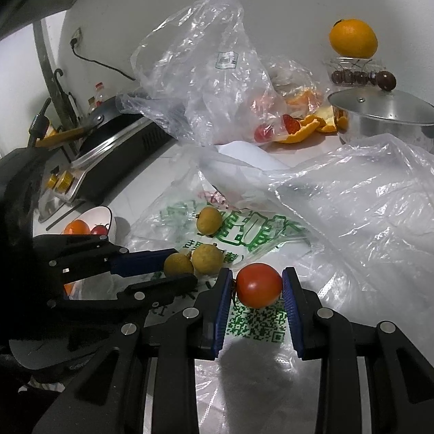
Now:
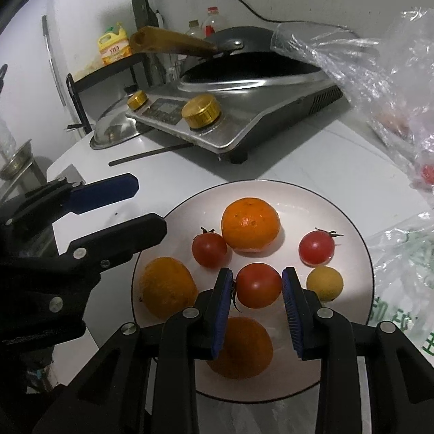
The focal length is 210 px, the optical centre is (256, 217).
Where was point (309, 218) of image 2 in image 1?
[104, 221]
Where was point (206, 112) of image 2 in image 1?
[64, 182]
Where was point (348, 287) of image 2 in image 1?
hidden
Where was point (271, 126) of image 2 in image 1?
[109, 173]
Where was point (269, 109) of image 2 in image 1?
[91, 166]
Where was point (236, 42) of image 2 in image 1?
[99, 117]
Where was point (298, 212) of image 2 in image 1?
[101, 220]
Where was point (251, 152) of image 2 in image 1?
[108, 194]
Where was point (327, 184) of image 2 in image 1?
[136, 196]
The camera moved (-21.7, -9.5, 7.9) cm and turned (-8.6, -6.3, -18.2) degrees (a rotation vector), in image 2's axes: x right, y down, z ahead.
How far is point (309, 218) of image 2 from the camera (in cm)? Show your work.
Match in image 1: (104, 221)
Lens distortion: too large to triangulate
Depth by eye ≈ 17.5 cm
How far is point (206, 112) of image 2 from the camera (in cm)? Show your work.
Match in image 1: (64, 182)
Lens distortion: too large to triangulate
Depth by eye ≈ 18.4 cm
